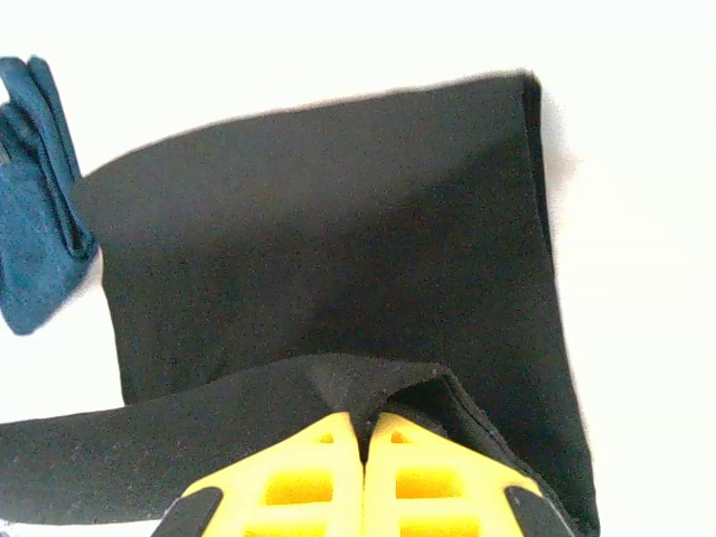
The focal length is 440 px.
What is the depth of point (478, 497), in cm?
6.1
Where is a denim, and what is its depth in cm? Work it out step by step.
Position in the image: (48, 248)
Endpoints: (49, 69), (49, 317)
Span in the image = 317 − 69 = 248 px
Real span ≈ 26.0 cm
Depth = focal length × real span ÷ span in the image = 440 × 26.0 ÷ 248 = 46.1 cm
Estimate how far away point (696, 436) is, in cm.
14.6
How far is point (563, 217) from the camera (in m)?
0.16
